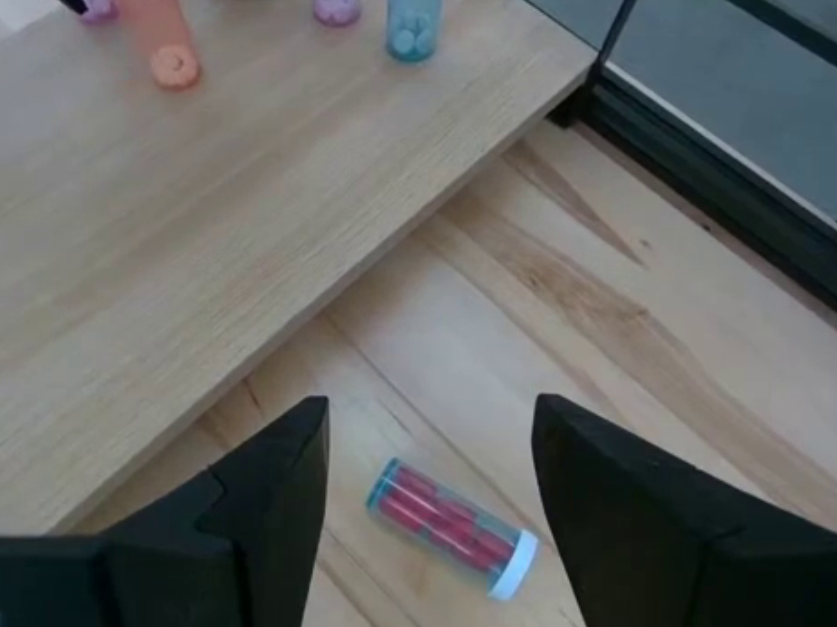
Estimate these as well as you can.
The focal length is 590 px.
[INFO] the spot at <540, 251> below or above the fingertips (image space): above
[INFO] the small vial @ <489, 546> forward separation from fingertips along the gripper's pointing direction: 3.1in
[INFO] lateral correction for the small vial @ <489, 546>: right
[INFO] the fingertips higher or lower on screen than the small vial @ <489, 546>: higher
